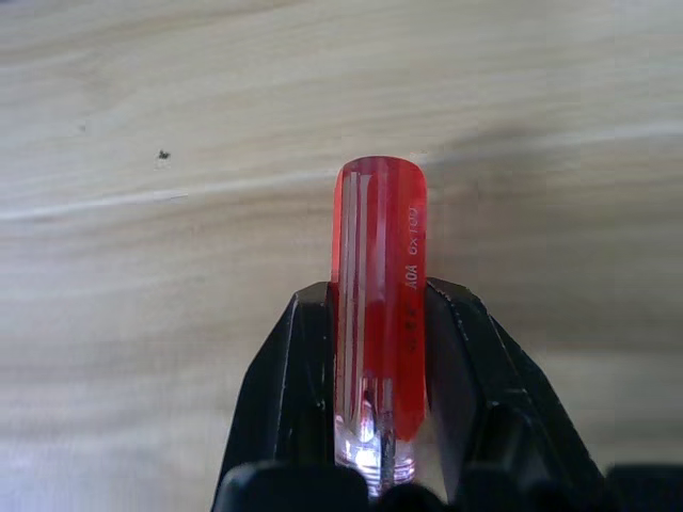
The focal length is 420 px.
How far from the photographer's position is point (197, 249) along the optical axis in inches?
5.51

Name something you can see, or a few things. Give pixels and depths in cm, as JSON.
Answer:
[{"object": "slim red-handled screwdriver", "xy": [380, 308], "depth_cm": 9.3}]

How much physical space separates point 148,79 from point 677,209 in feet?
0.603

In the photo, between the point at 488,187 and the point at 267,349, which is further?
the point at 488,187

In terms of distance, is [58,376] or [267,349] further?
[58,376]

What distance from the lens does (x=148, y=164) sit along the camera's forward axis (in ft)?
0.504

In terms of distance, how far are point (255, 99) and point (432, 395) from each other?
11.7 cm

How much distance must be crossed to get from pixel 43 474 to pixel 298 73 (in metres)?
0.156

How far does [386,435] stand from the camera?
0.298ft

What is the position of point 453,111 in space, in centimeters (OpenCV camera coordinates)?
(3.5, -4.6, 13.2)

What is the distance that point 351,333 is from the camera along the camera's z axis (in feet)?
0.306

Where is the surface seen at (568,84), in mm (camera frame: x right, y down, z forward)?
(68, -52, 125)

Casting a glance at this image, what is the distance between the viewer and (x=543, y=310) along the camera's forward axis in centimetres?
11.2

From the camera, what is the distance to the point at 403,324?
9.3 centimetres

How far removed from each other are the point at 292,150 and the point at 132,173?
62mm

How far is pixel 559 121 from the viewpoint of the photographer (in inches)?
4.85

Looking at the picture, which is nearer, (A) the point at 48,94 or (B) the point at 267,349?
(B) the point at 267,349

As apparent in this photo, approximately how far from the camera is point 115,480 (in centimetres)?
12.5
